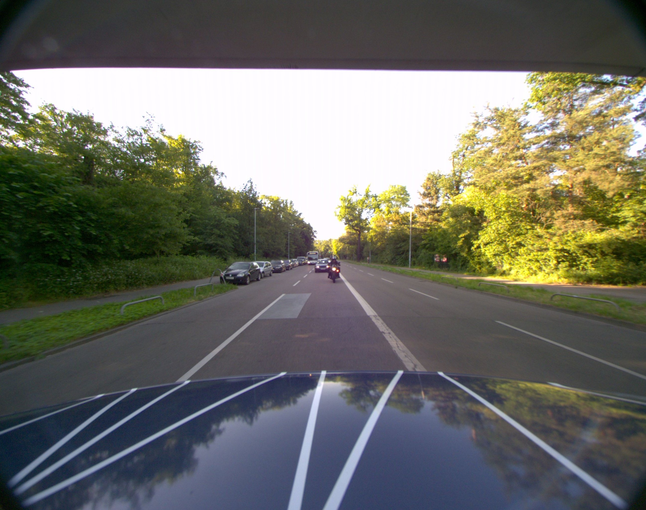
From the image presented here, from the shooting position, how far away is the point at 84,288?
9267mm

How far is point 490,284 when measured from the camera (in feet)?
42.5

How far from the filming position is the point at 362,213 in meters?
56.8

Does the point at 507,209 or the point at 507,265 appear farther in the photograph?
the point at 507,265

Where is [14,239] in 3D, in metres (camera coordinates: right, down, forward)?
(-9.56, -0.56, 7.01)

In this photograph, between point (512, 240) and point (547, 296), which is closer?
point (547, 296)

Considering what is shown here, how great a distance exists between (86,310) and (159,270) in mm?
7848

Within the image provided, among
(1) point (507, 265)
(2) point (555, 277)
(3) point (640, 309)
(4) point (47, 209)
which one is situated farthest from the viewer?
(1) point (507, 265)

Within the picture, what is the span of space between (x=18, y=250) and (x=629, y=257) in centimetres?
2787

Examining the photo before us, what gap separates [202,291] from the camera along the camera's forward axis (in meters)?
10.9

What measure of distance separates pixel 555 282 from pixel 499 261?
4.72m

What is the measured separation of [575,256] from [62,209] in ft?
78.1

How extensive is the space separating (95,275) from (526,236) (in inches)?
952

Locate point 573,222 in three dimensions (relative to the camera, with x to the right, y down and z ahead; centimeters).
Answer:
(1591, -226, 1447)

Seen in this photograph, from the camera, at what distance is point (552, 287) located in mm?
12553

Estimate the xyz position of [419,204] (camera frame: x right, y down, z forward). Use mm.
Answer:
(13058, -7300, 31084)

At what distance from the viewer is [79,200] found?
8.70m

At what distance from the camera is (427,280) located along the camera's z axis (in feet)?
55.7

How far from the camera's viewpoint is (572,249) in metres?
12.3

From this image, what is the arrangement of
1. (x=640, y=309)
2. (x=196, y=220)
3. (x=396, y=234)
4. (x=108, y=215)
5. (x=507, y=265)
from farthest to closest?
(x=396, y=234) → (x=196, y=220) → (x=507, y=265) → (x=108, y=215) → (x=640, y=309)

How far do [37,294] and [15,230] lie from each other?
2533mm

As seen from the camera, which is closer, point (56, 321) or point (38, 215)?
point (56, 321)

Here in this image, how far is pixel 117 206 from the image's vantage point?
988 cm
